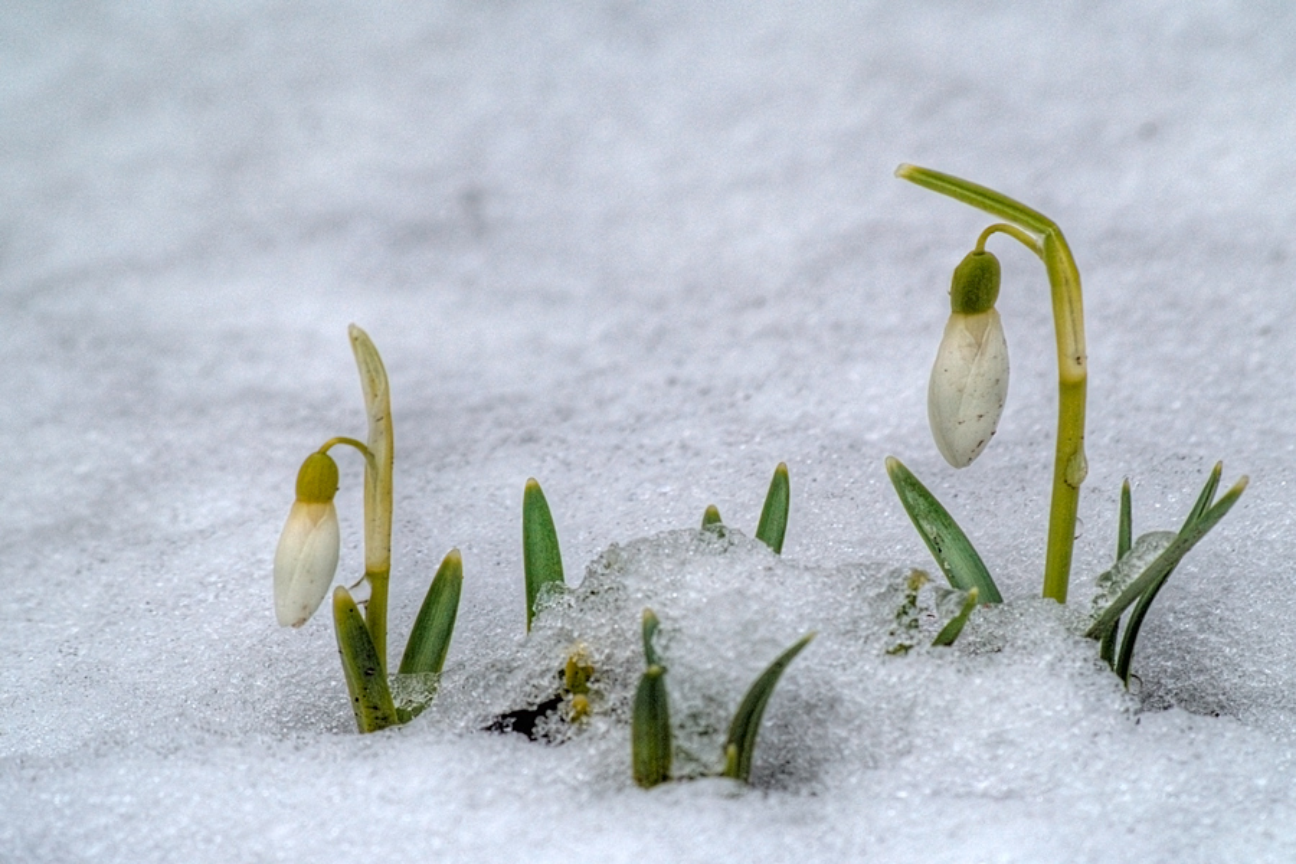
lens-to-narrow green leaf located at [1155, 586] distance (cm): 24.3
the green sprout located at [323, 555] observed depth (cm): 23.0
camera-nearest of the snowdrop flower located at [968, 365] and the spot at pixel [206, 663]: snowdrop flower located at [968, 365]
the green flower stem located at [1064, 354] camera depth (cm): 23.8
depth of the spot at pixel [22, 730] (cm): 26.8
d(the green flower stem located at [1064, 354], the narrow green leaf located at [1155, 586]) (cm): 3.1
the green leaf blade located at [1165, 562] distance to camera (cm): 23.6
